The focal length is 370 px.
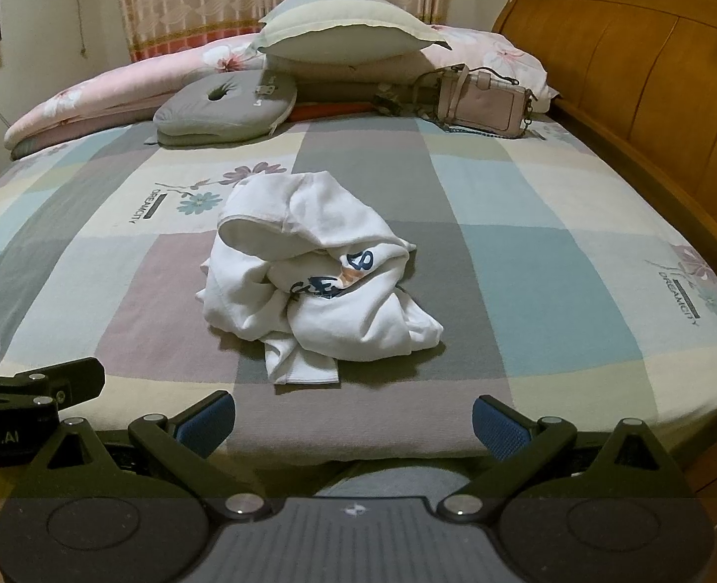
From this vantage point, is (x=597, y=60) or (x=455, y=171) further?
(x=597, y=60)

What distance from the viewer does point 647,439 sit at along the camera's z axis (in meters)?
0.064

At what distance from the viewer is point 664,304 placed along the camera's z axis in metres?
0.364

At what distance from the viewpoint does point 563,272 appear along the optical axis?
409mm

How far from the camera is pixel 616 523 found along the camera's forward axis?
4.0cm

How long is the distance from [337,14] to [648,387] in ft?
2.790

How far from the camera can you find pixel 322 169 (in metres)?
0.595

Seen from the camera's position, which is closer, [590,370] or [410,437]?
[410,437]

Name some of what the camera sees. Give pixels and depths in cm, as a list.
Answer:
- bedsheet (541, 267): 41.6 cm

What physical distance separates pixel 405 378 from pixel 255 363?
0.435 feet

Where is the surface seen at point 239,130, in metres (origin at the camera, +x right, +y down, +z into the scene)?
(-0.241, -0.332, 0.681)

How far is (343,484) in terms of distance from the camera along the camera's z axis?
26.2cm

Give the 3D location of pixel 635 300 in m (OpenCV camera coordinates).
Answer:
(0.348, 0.006, 0.371)

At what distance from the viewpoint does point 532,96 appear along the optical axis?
72.3cm

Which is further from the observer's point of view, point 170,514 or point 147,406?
point 147,406

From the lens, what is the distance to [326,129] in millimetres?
741

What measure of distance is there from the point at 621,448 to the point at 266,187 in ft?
0.911

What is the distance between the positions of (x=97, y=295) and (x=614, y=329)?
0.610 meters
